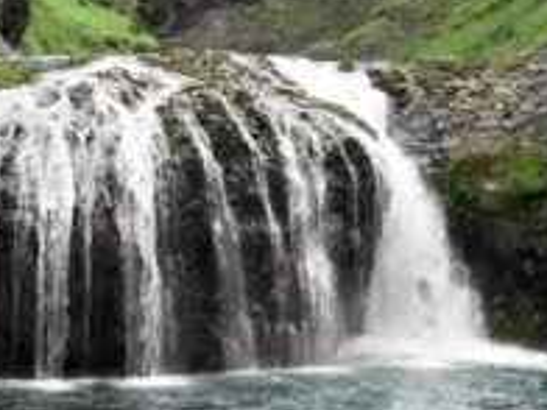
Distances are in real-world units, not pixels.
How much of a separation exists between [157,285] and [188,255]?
4.19 ft

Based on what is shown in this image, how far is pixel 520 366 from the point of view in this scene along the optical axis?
113 ft

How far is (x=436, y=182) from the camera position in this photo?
40820 mm

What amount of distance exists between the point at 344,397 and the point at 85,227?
29.5ft

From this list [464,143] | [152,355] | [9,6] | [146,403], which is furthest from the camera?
[9,6]

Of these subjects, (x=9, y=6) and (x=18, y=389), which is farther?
(x=9, y=6)

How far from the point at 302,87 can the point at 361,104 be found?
2.22 meters

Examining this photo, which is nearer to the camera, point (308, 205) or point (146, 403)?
point (146, 403)

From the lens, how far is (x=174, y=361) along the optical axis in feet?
111

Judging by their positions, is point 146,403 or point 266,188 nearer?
point 146,403

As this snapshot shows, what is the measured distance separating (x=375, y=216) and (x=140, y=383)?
10.4 m

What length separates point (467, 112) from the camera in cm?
4267

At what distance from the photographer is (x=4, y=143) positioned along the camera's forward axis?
1399 inches

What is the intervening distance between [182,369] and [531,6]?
50309 mm

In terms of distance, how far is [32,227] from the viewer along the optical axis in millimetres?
33854

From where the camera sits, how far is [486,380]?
31864 millimetres

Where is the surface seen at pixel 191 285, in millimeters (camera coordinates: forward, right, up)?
(34705, -2206, -2153)

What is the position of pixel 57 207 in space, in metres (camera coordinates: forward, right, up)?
(34.45, -5.77, -0.07)

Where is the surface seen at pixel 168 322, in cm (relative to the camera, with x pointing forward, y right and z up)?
(3419, -276, -307)

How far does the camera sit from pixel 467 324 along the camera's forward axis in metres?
39.2

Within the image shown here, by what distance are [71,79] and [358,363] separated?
1255 centimetres

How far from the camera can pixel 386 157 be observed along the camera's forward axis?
40.9 metres

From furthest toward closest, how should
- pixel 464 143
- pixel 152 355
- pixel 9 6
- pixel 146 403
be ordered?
pixel 9 6 > pixel 464 143 > pixel 152 355 > pixel 146 403
